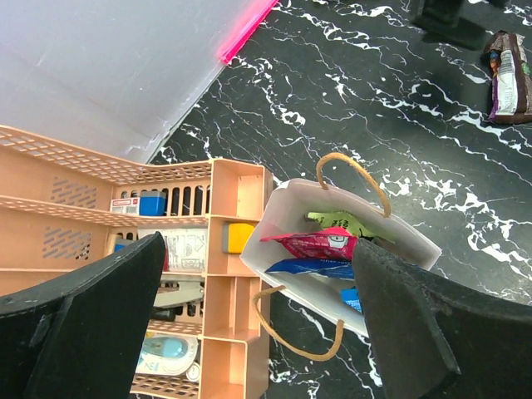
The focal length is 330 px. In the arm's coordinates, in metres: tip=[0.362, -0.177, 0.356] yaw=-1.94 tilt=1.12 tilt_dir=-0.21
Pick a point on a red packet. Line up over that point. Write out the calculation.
Red packet: pixel (333, 243)
Where the gripper would land: (317, 260)
Offset right in the image ≈ 0.016 m
Offset up in the image ≈ 0.016 m
Image right, in the arm's axes = (cos(yaw), sin(yaw)) = (cos(-1.94), sin(-1.94)) = (-0.361, -0.933)
Image up, in the arm's axes = (-sin(yaw), cos(yaw)) = (0.933, -0.361)
Move = offset right · image right + offset up · image up = 0.016 · (-0.361, -0.933) + 0.016 · (0.933, -0.361) = (0.009, -0.021) m
Target = tip + move = (0.362, -0.177) + (0.009, -0.021) = (0.371, -0.198) m
Distance to move = √(0.009² + (-0.021)²) = 0.023 m
Lined up already (within 0.02 m)? 0.023 ≥ 0.02, so no
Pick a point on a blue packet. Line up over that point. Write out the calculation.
Blue packet: pixel (337, 269)
Where the gripper would land: (317, 260)
Offset right in the image ≈ 0.020 m
Offset up in the image ≈ -0.010 m
Image right, in the arm's axes = (cos(yaw), sin(yaw)) = (cos(-1.94), sin(-1.94)) = (-0.361, -0.933)
Image up, in the arm's axes = (-sin(yaw), cos(yaw)) = (0.933, -0.361)
Move = offset right · image right + offset up · image up = 0.020 · (-0.361, -0.933) + (-0.010) · (0.933, -0.361) = (-0.017, -0.015) m
Target = tip + move = (0.362, -0.177) + (-0.017, -0.015) = (0.345, -0.192) m
Distance to move = √((-0.017)² + (-0.015)²) = 0.023 m
Lined up already (within 0.02 m)? 0.023 ≥ 0.02, so no
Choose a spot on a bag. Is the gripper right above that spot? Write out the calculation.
Bag: pixel (298, 197)
Where the gripper would land: (317, 260)
Offset right in the image ≈ -0.016 m
Offset up in the image ≈ 0.061 m
Image right, in the arm's axes = (cos(yaw), sin(yaw)) = (cos(-1.94), sin(-1.94)) = (-0.361, -0.933)
Image up, in the arm's axes = (-sin(yaw), cos(yaw)) = (0.933, -0.361)
Move = offset right · image right + offset up · image up = -0.016 · (-0.361, -0.933) + 0.061 · (0.933, -0.361) = (0.063, -0.007) m
Target = tip + move = (0.362, -0.177) + (0.063, -0.007) = (0.425, -0.184) m
Distance to move = √(0.063² + (-0.007)²) = 0.063 m
Lined up (within 0.02 m)? 0.063 ≥ 0.02, so no
